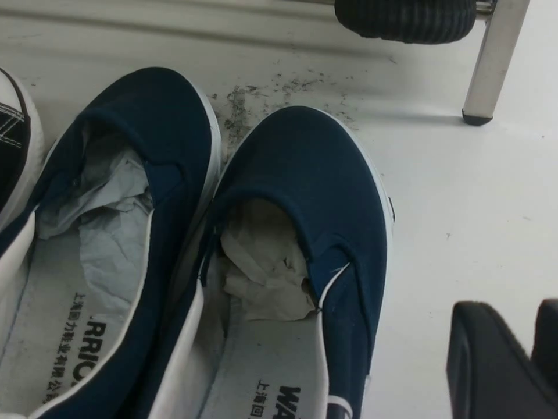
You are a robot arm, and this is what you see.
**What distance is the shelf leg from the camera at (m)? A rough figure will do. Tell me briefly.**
Around 0.35 meters.

